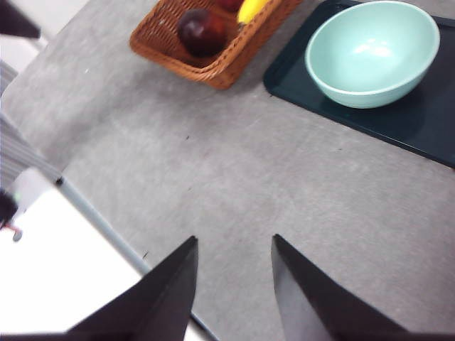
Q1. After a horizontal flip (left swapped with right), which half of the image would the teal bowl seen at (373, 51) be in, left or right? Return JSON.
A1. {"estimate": "left"}

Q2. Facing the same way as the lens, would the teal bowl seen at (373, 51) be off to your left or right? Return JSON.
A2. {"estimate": "right"}

